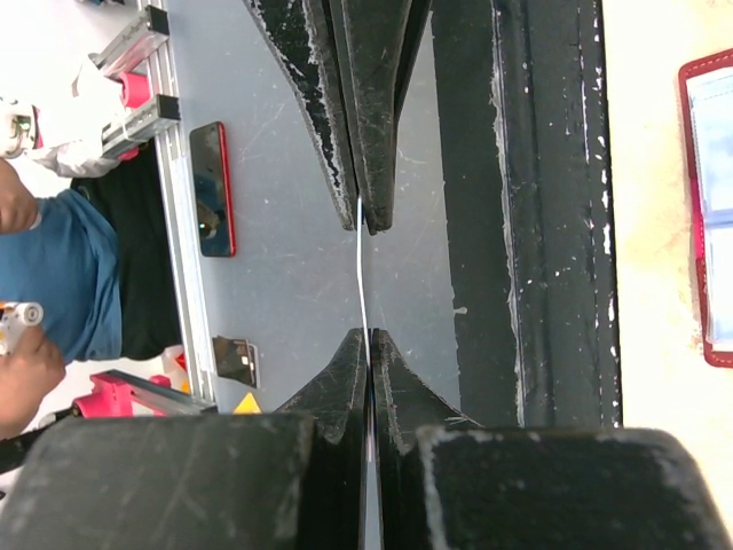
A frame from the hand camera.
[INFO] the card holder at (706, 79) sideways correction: Right: 0.163 metres
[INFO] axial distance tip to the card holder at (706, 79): 0.134 metres
